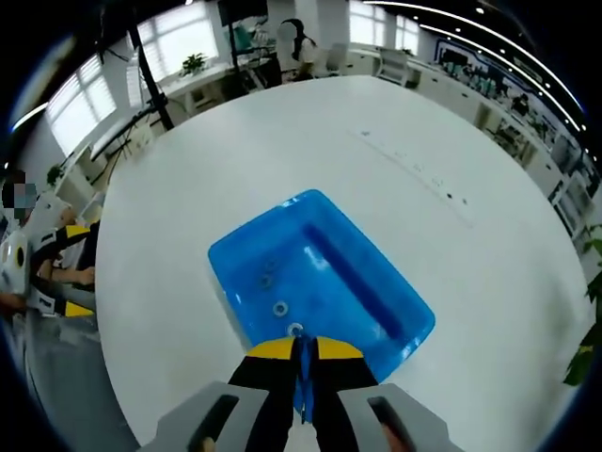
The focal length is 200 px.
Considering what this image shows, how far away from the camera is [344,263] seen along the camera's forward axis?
7.80 inches

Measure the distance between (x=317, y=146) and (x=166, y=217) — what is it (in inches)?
10.93

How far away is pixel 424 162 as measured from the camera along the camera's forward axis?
29.4cm

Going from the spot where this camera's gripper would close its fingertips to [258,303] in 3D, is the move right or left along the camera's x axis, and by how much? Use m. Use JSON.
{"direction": "left", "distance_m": 0.049}

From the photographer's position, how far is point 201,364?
156 millimetres

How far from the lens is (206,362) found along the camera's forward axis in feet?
0.518

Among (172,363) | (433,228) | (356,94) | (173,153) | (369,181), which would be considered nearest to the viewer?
(172,363)

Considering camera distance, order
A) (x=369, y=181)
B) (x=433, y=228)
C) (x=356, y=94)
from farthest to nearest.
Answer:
(x=356, y=94)
(x=369, y=181)
(x=433, y=228)

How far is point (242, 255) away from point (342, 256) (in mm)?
101

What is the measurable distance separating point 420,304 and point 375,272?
0.049 m

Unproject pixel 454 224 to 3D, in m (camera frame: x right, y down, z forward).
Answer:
(0.217, -0.026, 0.224)

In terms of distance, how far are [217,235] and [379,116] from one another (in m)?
0.448

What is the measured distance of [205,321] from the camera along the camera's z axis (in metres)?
0.180

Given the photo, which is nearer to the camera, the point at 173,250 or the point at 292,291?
the point at 292,291

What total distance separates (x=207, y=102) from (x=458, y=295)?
3665 millimetres

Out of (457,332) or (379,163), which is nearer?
(457,332)

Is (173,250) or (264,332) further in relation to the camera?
(173,250)

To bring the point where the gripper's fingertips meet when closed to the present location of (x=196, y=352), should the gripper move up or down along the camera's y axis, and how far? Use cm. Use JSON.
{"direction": "down", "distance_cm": 5.3}

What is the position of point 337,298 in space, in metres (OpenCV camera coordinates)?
(0.033, 0.054, 0.186)

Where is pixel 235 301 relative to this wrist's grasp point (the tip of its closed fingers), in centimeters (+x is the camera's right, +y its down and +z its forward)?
(-5.9, -1.4, 2.5)

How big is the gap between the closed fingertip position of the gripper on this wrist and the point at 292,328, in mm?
49

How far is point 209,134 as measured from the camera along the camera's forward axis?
1.271ft

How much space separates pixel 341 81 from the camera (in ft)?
1.885

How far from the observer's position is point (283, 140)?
33.4 cm

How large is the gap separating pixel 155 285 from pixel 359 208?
0.284m

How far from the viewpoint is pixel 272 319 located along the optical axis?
7.04 inches

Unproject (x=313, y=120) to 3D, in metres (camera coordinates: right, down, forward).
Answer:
(0.023, -0.268, 0.377)
